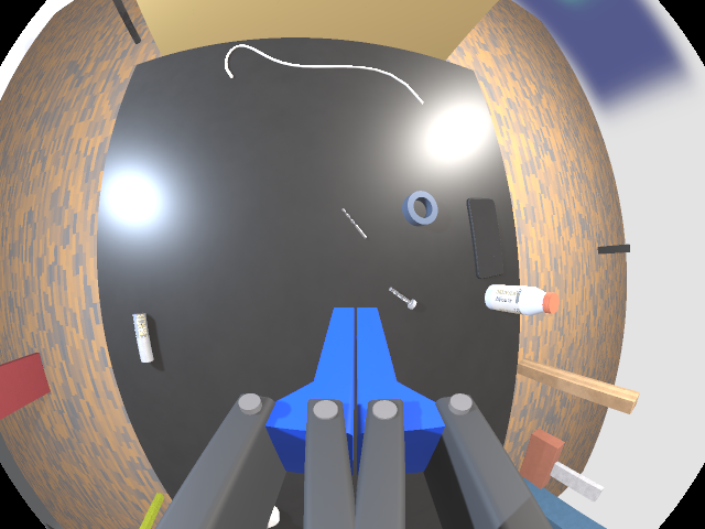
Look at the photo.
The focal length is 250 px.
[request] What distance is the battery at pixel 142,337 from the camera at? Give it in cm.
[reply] 25.4 centimetres.
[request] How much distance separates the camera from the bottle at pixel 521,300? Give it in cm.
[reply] 31.6 centimetres.
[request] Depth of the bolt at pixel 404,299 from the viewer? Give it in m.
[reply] 0.352 metres.
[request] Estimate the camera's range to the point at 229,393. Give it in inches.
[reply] 11.8 inches.
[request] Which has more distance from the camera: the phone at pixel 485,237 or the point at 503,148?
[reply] The point at 503,148.
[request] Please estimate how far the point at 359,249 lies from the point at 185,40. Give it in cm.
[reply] 65.7 centimetres.
